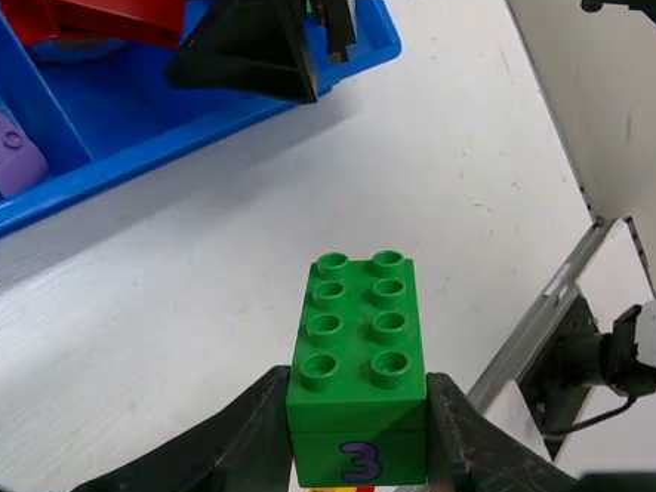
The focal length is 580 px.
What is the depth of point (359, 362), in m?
0.138
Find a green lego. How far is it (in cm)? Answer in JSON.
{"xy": [359, 357], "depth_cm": 13.9}
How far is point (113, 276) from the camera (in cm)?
36.4
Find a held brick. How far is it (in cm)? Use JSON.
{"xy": [357, 387], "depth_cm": 13.1}
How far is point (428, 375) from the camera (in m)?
0.139
